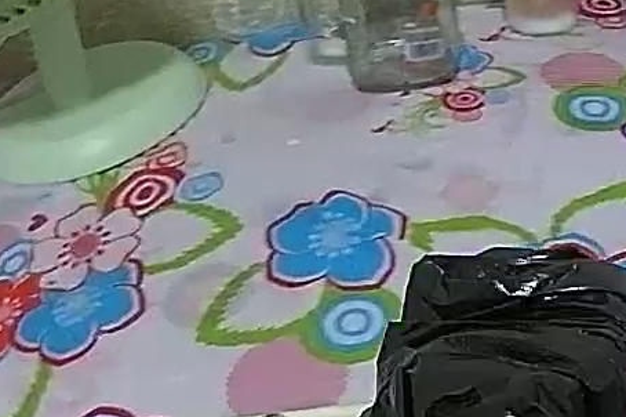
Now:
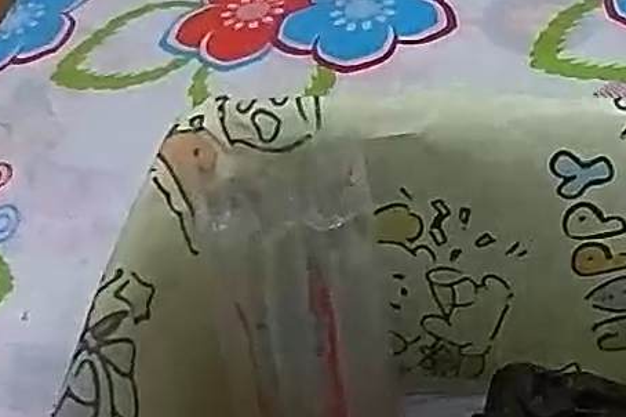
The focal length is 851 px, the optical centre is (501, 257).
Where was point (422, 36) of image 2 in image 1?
[118, 324]
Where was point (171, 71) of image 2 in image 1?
out of view
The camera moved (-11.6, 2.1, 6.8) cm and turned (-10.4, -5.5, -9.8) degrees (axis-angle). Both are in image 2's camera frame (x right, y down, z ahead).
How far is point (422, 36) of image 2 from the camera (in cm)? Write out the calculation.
Match in image 1: (118, 324)
Lens distortion: too large to triangulate
Depth ≈ 33.5 cm
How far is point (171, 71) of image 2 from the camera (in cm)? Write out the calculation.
Match in image 1: out of view, so can't triangulate
Depth ≈ 32.2 cm
